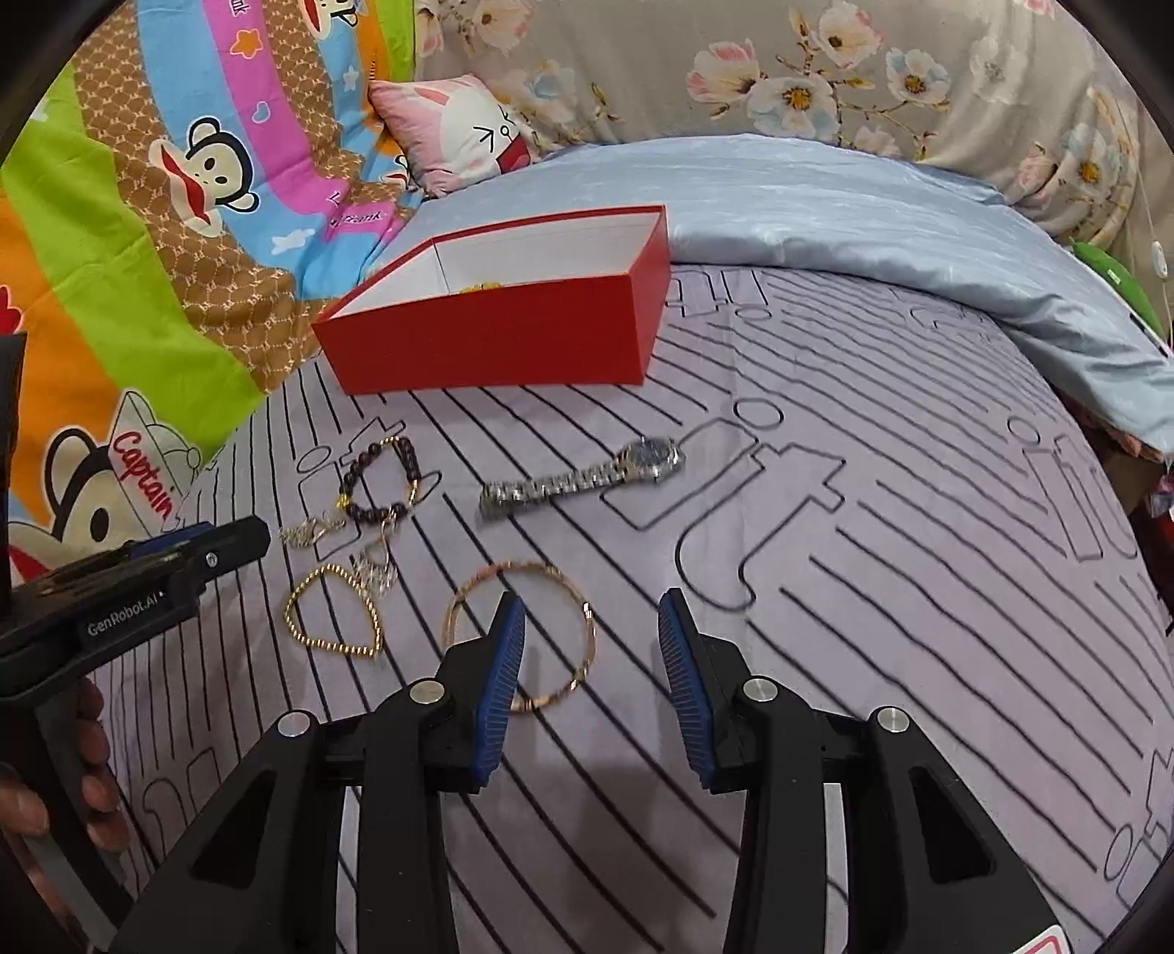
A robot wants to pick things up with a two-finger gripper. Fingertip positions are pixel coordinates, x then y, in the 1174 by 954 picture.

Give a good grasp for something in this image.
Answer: [[511, 464], [526, 536]]

